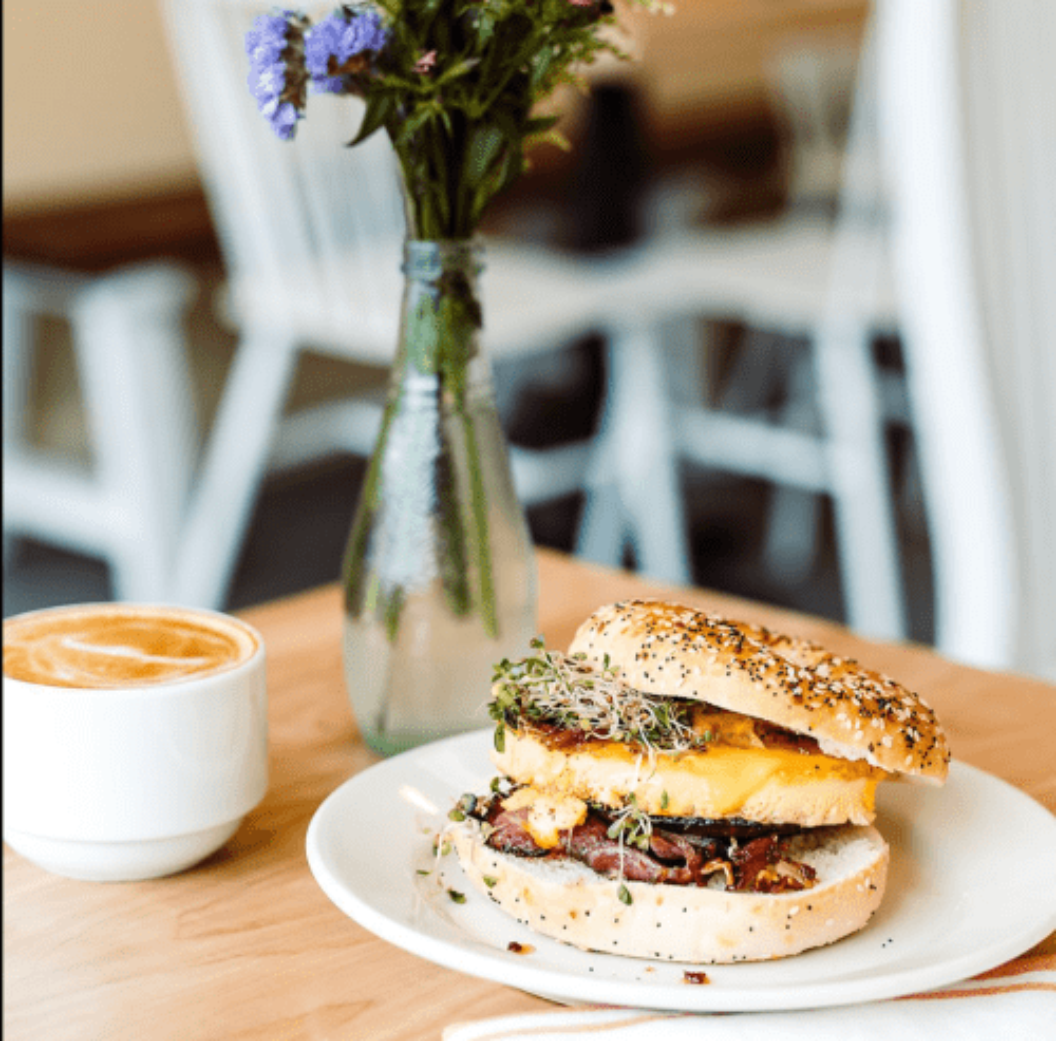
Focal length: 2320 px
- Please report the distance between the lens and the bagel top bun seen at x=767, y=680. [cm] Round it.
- In camera coordinates, the bagel top bun seen at x=767, y=680 has a depth of 62 cm.
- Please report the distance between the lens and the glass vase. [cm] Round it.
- In camera coordinates, the glass vase has a depth of 73 cm.
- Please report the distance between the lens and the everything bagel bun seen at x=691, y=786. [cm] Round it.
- In camera coordinates, the everything bagel bun seen at x=691, y=786 has a depth of 62 cm.
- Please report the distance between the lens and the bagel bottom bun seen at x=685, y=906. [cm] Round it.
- In camera coordinates, the bagel bottom bun seen at x=685, y=906 has a depth of 60 cm.
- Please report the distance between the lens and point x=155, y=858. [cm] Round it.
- In camera coordinates, point x=155, y=858 has a depth of 66 cm.
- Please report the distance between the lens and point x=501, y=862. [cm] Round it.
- In camera coordinates, point x=501, y=862 has a depth of 62 cm.
